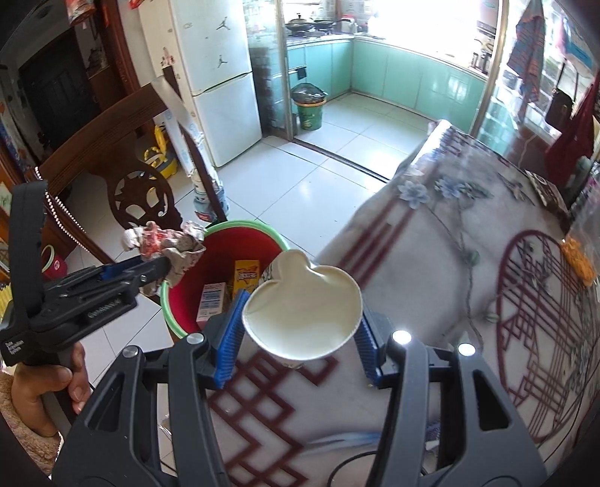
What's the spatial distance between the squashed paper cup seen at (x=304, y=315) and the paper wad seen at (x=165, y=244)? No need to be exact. approx. 16 centimetres
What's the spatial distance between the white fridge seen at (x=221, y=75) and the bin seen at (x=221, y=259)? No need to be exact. approx. 131 centimetres
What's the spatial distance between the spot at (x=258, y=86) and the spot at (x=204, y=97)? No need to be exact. approx. 56 centimetres
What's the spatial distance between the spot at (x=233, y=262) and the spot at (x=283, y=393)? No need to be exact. approx. 35 centimetres
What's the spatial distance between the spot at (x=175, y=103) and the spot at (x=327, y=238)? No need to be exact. approx. 97 centimetres
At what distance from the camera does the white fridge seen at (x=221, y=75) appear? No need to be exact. approx. 116 centimetres
